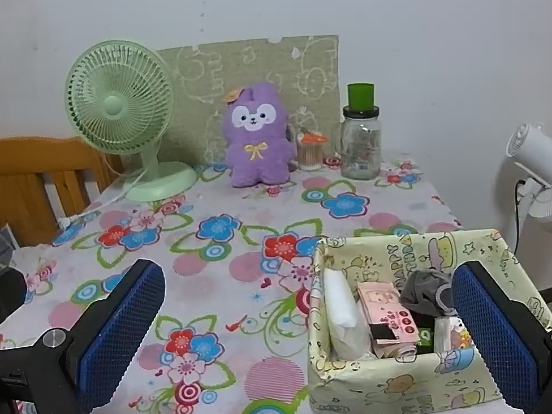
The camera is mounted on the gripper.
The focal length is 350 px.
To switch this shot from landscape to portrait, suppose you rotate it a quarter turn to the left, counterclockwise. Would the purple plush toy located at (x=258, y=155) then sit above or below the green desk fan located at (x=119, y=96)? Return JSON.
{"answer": "above"}

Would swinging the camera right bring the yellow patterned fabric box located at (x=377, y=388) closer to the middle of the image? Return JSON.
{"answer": "yes"}

